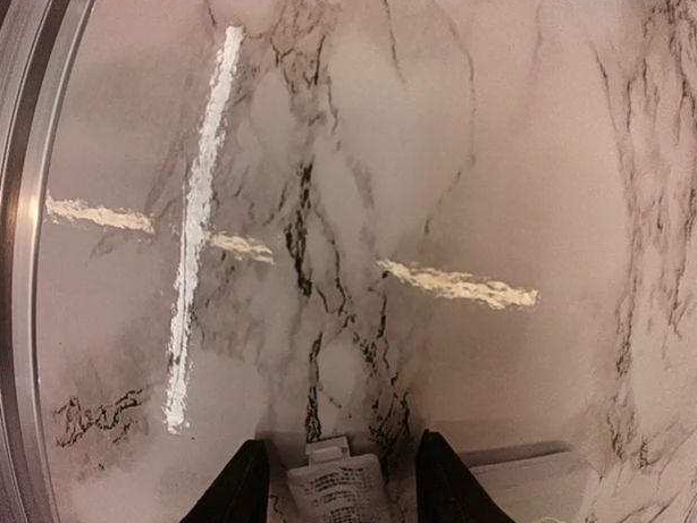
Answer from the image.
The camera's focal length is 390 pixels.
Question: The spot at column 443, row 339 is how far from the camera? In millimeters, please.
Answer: 94 mm

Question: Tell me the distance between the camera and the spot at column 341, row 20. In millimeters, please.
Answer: 84 mm

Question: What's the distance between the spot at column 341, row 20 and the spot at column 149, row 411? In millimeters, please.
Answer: 113 mm

